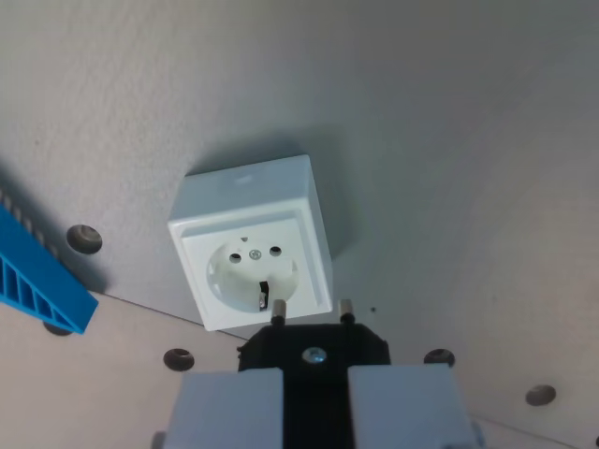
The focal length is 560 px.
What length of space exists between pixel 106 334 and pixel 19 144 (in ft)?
0.380

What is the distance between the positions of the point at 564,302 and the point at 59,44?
278 mm

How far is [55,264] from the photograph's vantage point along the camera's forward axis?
29.2cm

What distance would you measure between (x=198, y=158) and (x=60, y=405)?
192 mm

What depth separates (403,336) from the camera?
32.4 centimetres

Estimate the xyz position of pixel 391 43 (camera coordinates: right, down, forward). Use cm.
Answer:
(3.7, -7.8, 24.5)

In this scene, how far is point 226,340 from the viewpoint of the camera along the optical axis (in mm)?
328

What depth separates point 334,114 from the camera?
260 millimetres

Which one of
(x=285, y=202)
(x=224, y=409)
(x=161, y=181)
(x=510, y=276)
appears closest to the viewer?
(x=224, y=409)

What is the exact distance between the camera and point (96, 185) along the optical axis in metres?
0.281

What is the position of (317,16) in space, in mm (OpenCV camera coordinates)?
(6, -87, 240)

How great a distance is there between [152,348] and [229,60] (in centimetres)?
17.2

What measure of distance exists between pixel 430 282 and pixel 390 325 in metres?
0.035

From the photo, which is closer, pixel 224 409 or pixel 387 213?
pixel 224 409

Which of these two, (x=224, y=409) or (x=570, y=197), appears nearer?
(x=224, y=409)

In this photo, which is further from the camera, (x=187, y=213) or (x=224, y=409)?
(x=187, y=213)

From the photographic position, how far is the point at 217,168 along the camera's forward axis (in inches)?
10.83

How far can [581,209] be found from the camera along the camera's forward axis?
0.284 metres

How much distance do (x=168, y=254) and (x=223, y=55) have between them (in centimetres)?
10.8

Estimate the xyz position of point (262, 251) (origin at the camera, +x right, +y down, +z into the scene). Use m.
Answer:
(-0.019, 0.010, 0.261)

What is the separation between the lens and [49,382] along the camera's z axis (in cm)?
34.6

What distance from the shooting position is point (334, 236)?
29.2 cm

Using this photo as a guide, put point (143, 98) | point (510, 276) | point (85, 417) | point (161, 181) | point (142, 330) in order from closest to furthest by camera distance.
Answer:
point (143, 98)
point (161, 181)
point (510, 276)
point (142, 330)
point (85, 417)
